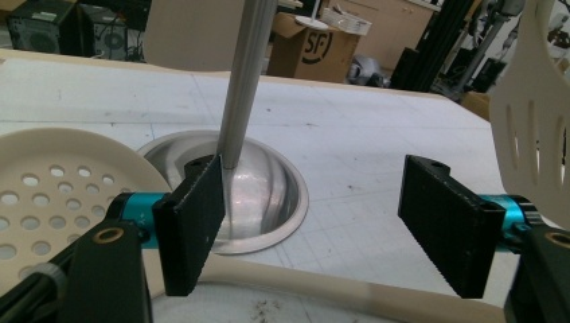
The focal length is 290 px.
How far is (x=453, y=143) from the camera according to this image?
462 mm

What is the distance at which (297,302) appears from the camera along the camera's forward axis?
176 mm

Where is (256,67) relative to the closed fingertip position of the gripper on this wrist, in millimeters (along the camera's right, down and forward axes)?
(-28, -67, 74)

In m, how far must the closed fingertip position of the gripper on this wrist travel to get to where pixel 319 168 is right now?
0.188

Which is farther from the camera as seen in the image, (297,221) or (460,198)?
(297,221)

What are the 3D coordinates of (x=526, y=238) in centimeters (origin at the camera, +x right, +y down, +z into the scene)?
(5.2, 1.7, 6.2)

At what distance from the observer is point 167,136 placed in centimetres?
26.9

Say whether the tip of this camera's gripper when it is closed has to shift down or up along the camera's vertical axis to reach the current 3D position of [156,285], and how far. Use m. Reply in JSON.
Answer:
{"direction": "down", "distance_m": 0.056}

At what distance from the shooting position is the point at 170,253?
0.069 metres

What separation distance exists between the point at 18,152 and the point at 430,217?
18.3 cm

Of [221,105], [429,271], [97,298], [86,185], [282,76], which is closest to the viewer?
[97,298]

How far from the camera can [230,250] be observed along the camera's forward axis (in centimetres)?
18.9

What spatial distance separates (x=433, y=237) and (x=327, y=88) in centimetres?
45.3

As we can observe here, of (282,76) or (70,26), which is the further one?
(282,76)

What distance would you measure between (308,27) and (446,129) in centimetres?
135.3

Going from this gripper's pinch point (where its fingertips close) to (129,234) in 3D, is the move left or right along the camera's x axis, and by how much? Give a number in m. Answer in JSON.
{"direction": "left", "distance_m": 0.044}

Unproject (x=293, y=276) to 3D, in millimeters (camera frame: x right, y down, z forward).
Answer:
(5, 68, 172)

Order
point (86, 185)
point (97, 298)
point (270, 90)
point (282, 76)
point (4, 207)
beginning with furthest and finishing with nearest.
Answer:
point (282, 76) > point (270, 90) > point (86, 185) > point (4, 207) > point (97, 298)

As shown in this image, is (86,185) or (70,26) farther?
(70,26)

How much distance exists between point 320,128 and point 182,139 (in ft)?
0.576

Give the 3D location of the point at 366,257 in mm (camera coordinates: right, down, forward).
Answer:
(61, 72, 219)

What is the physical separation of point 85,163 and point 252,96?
0.355 ft

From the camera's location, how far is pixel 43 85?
0.935ft

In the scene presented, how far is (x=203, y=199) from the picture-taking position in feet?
0.275

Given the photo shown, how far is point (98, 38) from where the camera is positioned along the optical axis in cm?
137.2

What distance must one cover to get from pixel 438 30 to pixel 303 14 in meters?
0.894

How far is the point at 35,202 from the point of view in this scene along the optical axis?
0.141 m
